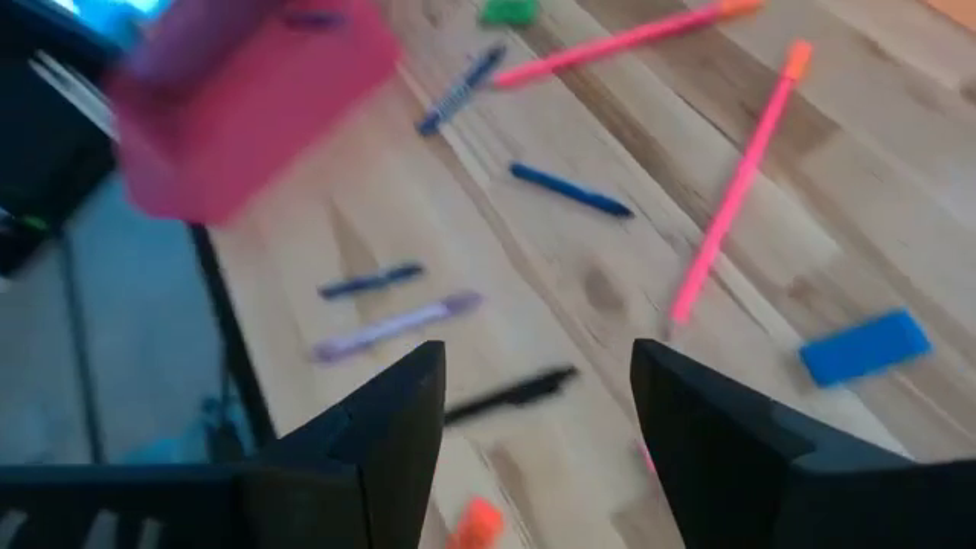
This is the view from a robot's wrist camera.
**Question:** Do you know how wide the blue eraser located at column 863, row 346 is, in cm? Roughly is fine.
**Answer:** 2 centimeters

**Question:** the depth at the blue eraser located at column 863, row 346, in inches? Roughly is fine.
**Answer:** 9 inches

